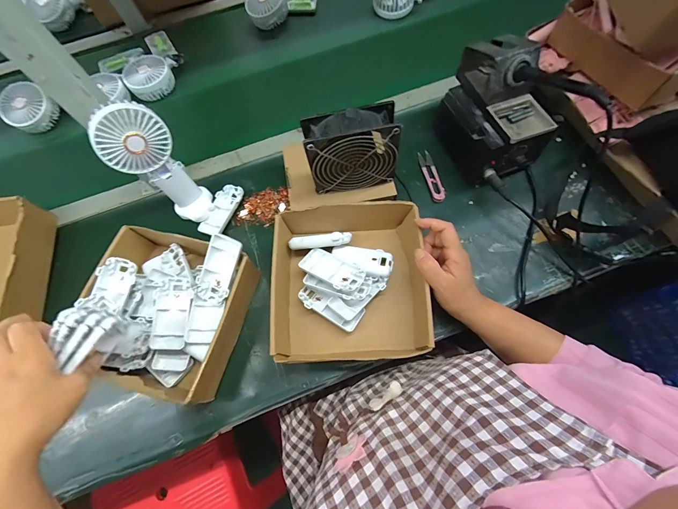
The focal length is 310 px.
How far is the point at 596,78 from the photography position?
1.806ft

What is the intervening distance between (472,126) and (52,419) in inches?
23.64

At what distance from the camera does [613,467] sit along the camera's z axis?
17.4 centimetres

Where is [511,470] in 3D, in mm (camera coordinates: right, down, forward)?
(117, 146, 209)

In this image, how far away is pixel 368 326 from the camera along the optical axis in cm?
44.9

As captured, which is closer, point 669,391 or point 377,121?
point 669,391

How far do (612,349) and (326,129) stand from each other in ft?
4.300

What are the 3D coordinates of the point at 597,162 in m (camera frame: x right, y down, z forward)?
(0.428, -0.151, 0.512)

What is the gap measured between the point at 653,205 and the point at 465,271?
0.320 m

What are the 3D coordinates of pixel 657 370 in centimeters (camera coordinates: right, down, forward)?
(99.9, 36.5, 97.0)

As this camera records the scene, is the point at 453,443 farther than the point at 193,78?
No

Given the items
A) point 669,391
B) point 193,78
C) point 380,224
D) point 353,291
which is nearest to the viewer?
point 669,391

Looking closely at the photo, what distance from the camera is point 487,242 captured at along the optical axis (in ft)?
1.595

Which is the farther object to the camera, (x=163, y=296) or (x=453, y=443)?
(x=163, y=296)

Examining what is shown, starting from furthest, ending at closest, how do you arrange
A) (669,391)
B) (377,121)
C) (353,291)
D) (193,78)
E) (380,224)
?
(193,78) > (380,224) > (353,291) > (377,121) > (669,391)

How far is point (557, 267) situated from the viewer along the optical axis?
467mm

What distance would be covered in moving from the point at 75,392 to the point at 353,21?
83.9 centimetres

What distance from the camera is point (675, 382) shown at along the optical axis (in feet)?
3.036

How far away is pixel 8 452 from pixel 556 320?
1428 mm

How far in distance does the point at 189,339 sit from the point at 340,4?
2.568 ft

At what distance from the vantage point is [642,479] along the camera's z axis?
0.541 ft

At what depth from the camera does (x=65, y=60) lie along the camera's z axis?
0.342 m

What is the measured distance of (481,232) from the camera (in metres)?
0.492
